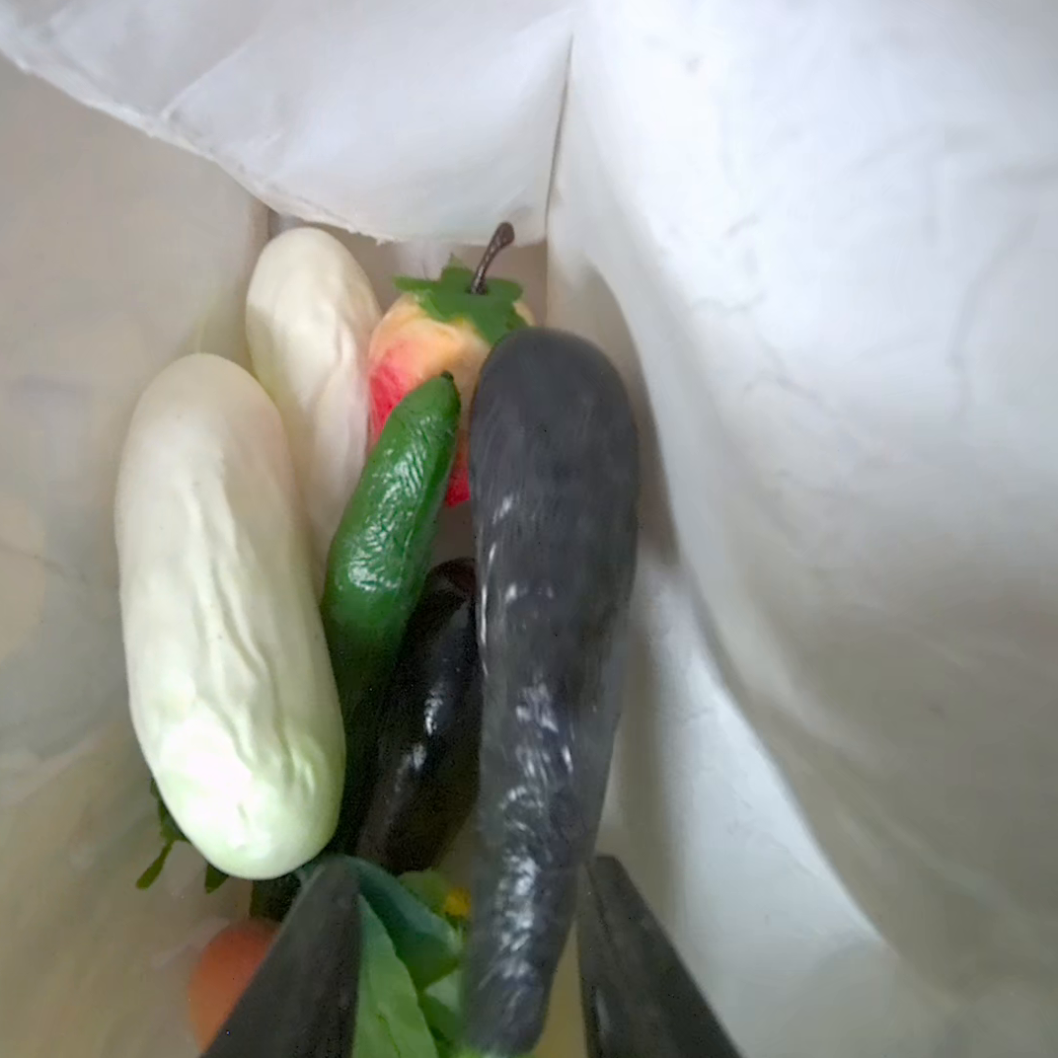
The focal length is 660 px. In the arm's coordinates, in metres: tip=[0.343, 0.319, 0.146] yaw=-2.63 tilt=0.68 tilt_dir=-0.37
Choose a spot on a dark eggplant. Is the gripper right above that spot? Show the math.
Dark eggplant: at (548, 547)
Spot straight below the gripper: (566, 790)
Gap right in the image ≈ -0.003 m
Gap up in the image ≈ 0.046 m
Image right, in the arm's axes = (cos(yaw), sin(yaw)) = (cos(-2.63), sin(-2.63)) = (-0.872, -0.490)
Image up, in the arm's axes = (-sin(yaw), cos(yaw)) = (0.490, -0.872)
Move = gap right · image right + gap up · image up = -0.003 · (-0.872, -0.490) + 0.046 · (0.490, -0.872) = (0.025, -0.039) m
Goal = tip + move = (0.343, 0.319) + (0.025, -0.039) = (0.368, 0.280) m
Distance to move = √(0.025² + (-0.039)²) = 0.046 m
Lined up (within 0.02 m)? 0.046 ≥ 0.02, so no
